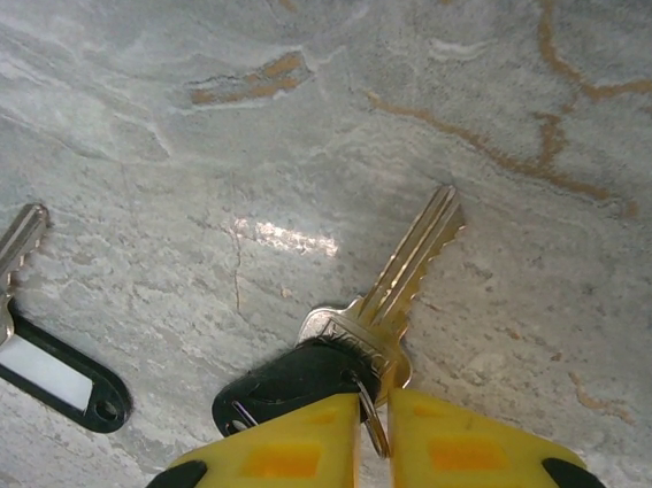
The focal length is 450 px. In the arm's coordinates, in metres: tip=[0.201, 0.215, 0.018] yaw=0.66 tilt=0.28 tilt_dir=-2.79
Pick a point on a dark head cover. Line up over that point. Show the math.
Dark head cover: at (301, 380)
Going straight down, the gripper lands at: (376, 408)
Error right in the image ≈ -0.017 m
Error up in the image ≈ 0.004 m
Image right, in the arm's axes = (cos(yaw), sin(yaw)) = (cos(0.66), sin(0.66)) = (0.790, 0.613)
Image up, in the arm's axes = (-sin(yaw), cos(yaw)) = (-0.613, 0.790)
Move = error right * image right + error up * image up = -0.017 * (0.790, 0.613) + 0.004 * (-0.613, 0.790) = (-0.016, -0.007) m
Goal = tip + move = (0.201, 0.215) + (-0.016, -0.007) = (0.185, 0.208) m
Length of the move = sqrt((-0.016)^2 + (-0.007)^2) = 0.017 m
Lined up already (within 0.02 m)? 0.017 < 0.02, so yes
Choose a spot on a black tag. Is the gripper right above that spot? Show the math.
Black tag: at (58, 374)
Going straight down, the gripper lands at: (376, 408)
Error right in the image ≈ -0.093 m
Error up in the image ≈ -0.010 m (measured parallel to the ground, though from here the point appears above the landing spot)
Image right, in the arm's axes = (cos(yaw), sin(yaw)) = (cos(0.66), sin(0.66)) = (0.790, 0.613)
Image up, in the arm's axes = (-sin(yaw), cos(yaw)) = (-0.613, 0.790)
Move = error right * image right + error up * image up = -0.093 * (0.790, 0.613) + (-0.010) * (-0.613, 0.790) = (-0.067, -0.065) m
Goal = tip + move = (0.201, 0.215) + (-0.067, -0.065) = (0.134, 0.150) m
Length of the move = sqrt((-0.067)^2 + (-0.065)^2) = 0.093 m
Lined up (within 0.02 m)? 0.093 >= 0.02, so no
